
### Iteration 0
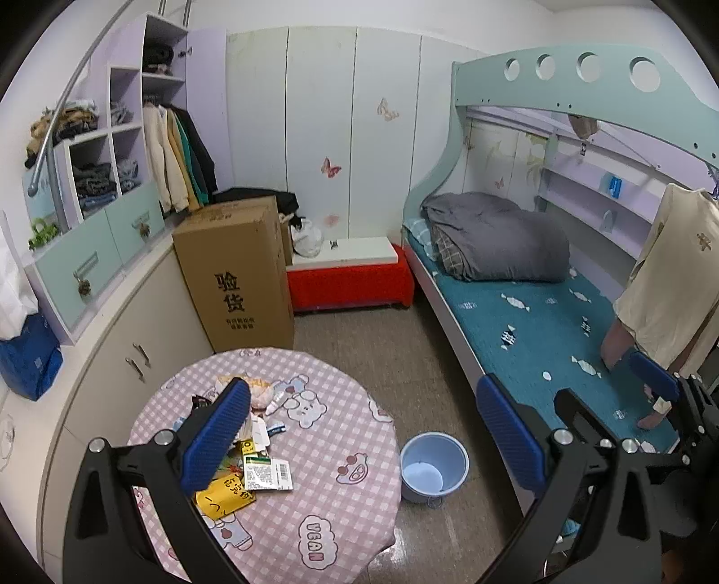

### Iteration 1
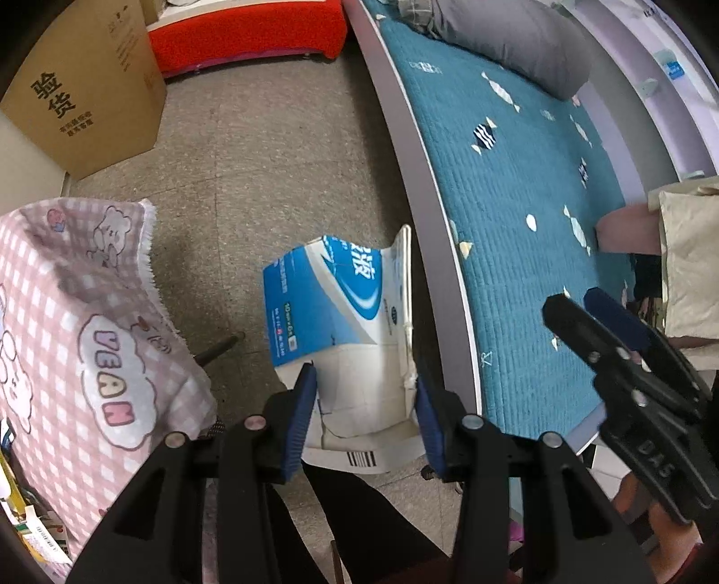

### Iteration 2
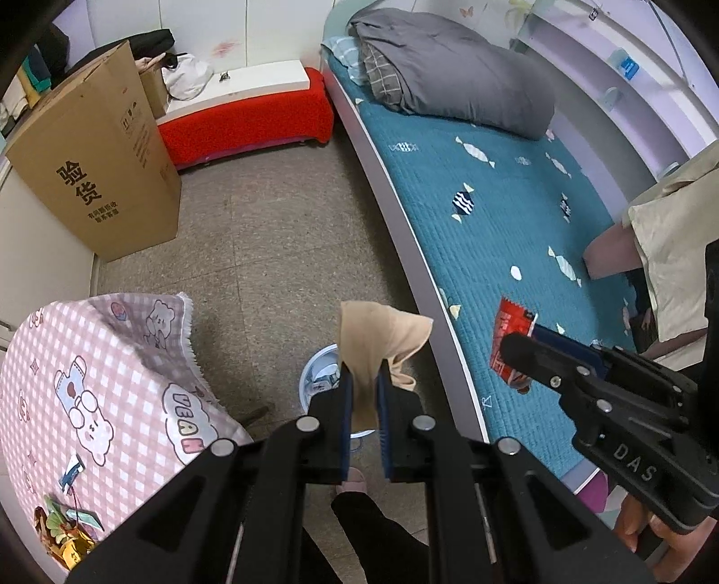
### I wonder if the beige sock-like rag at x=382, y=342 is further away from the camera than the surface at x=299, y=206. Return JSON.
{"result": false}

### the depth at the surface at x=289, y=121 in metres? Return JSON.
{"result_m": 1.03}

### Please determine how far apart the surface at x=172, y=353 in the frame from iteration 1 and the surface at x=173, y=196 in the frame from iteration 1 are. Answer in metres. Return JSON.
{"result_m": 0.80}

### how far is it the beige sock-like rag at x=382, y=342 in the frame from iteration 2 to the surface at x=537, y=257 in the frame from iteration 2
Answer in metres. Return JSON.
{"result_m": 0.81}

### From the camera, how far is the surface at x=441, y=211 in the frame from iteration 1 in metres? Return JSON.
{"result_m": 0.54}

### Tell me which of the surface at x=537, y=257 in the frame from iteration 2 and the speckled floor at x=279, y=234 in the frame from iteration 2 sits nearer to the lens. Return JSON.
{"result": "surface at x=537, y=257 in the frame from iteration 2"}

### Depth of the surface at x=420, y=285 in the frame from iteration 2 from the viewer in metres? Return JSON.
{"result_m": 0.72}

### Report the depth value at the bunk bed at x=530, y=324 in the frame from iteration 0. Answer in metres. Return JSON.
{"result_m": 1.14}

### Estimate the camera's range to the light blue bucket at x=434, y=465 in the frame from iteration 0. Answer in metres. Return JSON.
{"result_m": 0.98}

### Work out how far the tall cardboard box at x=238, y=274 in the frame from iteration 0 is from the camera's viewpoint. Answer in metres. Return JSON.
{"result_m": 1.14}

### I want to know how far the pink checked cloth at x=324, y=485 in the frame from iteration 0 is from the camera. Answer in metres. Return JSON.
{"result_m": 0.39}

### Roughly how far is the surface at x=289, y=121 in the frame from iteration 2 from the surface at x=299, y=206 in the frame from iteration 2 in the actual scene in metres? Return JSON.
{"result_m": 0.42}

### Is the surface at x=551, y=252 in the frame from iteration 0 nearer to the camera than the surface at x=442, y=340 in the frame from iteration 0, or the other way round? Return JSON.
{"result": "surface at x=551, y=252 in the frame from iteration 0"}

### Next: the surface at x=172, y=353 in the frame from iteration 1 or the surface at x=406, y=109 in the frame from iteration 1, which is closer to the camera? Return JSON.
{"result": "surface at x=172, y=353 in the frame from iteration 1"}

